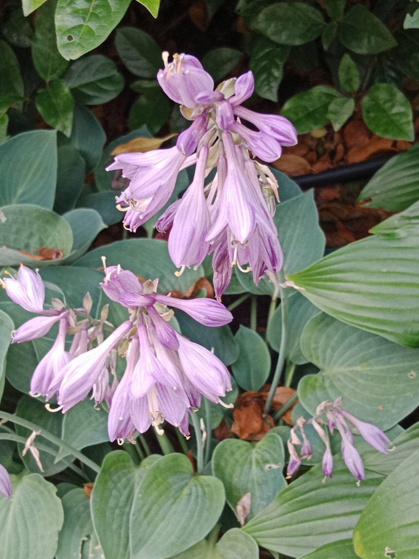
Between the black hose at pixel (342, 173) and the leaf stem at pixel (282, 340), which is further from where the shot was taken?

black hose

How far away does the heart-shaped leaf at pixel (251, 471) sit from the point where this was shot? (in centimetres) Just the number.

63.3

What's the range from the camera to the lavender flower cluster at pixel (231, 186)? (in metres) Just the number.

0.418

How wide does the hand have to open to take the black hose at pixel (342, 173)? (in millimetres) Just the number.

17

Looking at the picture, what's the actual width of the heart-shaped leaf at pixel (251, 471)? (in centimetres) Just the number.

6.3

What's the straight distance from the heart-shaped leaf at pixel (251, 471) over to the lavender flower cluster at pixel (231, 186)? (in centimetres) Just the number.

31.0

